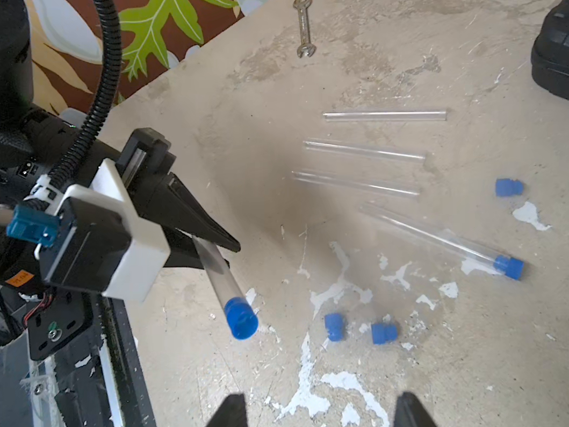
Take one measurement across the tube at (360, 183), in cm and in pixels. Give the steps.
Actual size ≈ 14.9 cm
Endpoints: (291, 173), (419, 193)
Apparent size = √((419 - 291)² + (193 - 173)²) = 130 px
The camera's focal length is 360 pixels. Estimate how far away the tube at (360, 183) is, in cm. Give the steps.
Depth = focal length × actual size / apparent size = 360 × 14.9 / 130 = 41.3 cm
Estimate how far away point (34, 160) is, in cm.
22.2
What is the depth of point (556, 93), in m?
0.377
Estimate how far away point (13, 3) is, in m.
0.186
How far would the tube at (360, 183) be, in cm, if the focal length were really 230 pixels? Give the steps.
Depth = focal length × actual size / apparent size = 230 × 14.9 / 130 = 26.4 cm
